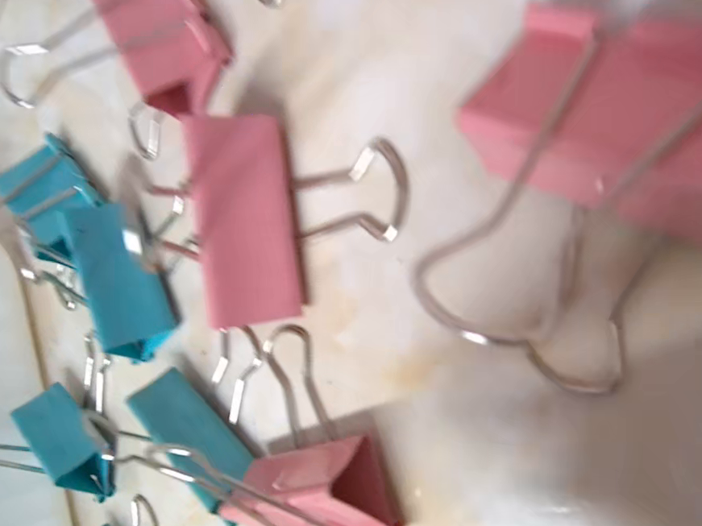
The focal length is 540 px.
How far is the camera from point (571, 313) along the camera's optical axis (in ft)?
0.334

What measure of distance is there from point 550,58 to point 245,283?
0.282 ft

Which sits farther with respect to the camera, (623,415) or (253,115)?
(253,115)

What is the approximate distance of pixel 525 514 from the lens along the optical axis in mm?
110

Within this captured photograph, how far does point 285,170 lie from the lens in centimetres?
15.3

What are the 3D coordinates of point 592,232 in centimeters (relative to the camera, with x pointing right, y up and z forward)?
(4.4, 0.5, 9.9)

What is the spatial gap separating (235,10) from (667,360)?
5.47 inches

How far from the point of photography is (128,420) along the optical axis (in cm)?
23.3

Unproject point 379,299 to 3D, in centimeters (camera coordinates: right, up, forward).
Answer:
(0.7, -0.9, 13.4)

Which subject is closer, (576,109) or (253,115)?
(576,109)

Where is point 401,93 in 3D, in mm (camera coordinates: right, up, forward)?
(12, 35, 125)

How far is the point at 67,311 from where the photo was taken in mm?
266

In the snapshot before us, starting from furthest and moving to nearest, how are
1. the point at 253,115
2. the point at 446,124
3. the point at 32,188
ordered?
the point at 32,188
the point at 253,115
the point at 446,124

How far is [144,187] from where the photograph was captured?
20.4cm

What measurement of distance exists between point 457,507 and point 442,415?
2.1 centimetres

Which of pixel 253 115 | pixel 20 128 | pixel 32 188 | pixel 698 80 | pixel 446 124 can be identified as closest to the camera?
pixel 698 80

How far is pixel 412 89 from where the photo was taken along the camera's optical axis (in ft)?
0.405

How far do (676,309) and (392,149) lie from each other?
6.7cm

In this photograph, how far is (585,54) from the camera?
0.089m

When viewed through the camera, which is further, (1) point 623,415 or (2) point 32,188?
(2) point 32,188

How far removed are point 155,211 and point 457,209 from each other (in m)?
0.125

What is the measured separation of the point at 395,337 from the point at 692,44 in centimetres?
7.9

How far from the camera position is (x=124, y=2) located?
17.1 cm
